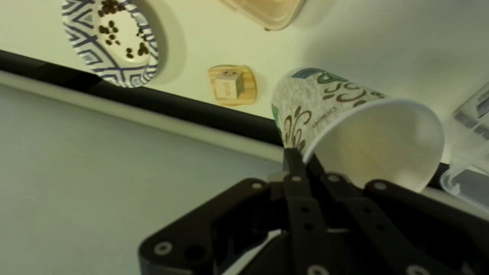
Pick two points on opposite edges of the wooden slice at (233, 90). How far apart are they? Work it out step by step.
Physical size ≈ 6.2 cm
Opposite edges: (231, 65), (235, 106)
Apparent size = √((235 − 231)² + (106 − 65)²) = 41 px
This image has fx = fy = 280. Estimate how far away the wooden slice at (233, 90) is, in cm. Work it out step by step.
Distance = focal length × physical size ÷ apparent size = 280 × 6.2 ÷ 41 = 42.3 cm
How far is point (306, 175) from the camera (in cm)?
13.8
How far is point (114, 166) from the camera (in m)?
0.461
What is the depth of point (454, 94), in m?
0.328
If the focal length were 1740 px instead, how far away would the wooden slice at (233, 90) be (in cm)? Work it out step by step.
Distance = focal length × physical size ÷ apparent size = 1740 × 6.2 ÷ 41 = 263.1 cm
